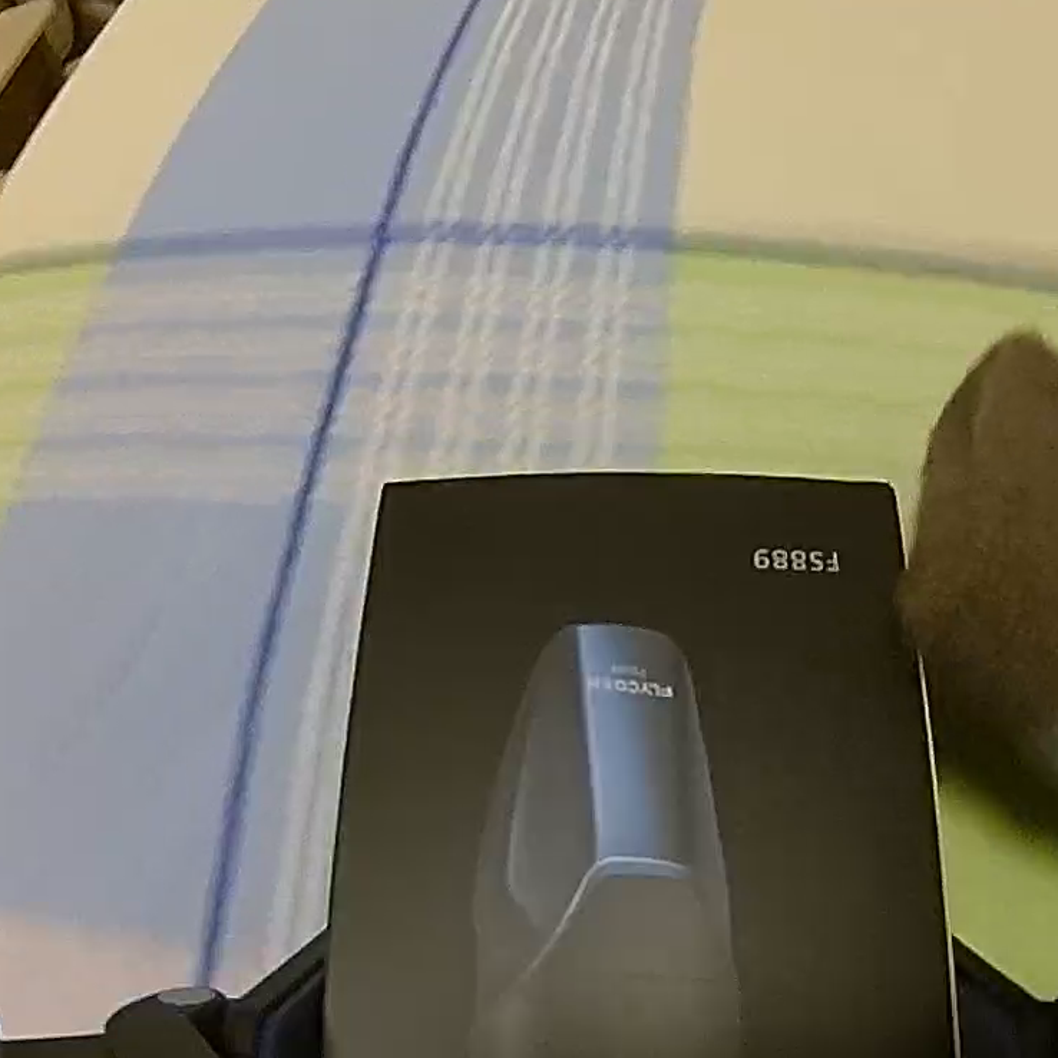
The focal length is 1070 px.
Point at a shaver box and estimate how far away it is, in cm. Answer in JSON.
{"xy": [640, 965], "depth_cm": 11.2}
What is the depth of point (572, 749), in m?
0.123
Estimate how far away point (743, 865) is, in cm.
12.1
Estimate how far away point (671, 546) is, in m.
0.141
